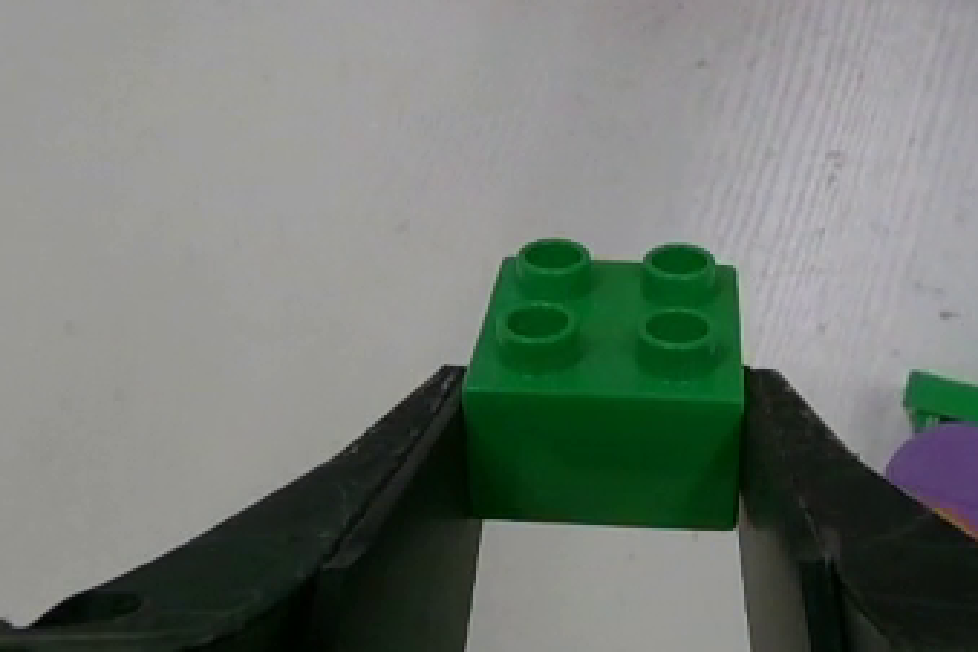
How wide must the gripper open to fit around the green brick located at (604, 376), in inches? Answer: 1.2 inches
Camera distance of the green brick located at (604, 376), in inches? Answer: 5.2 inches
